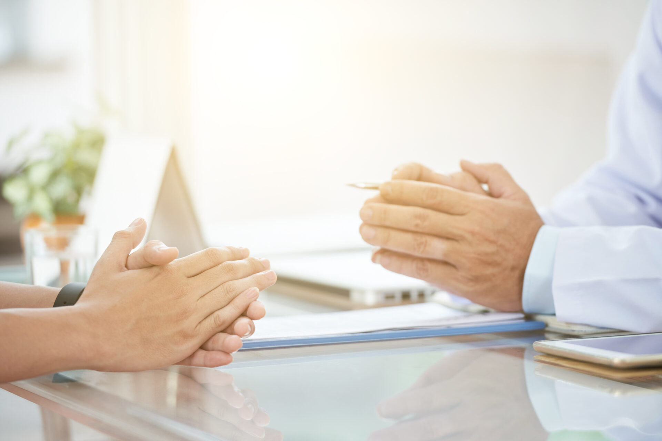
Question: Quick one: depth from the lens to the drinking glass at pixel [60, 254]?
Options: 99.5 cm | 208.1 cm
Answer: 99.5 cm

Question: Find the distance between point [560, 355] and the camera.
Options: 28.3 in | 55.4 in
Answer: 28.3 in

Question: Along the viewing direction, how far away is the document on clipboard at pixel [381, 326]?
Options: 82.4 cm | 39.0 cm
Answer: 82.4 cm

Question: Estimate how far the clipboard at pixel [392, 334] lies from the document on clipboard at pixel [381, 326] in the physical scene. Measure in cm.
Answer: 1.9 cm

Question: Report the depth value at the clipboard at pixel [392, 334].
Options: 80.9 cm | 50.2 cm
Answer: 80.9 cm

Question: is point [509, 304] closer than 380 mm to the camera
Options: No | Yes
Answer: No

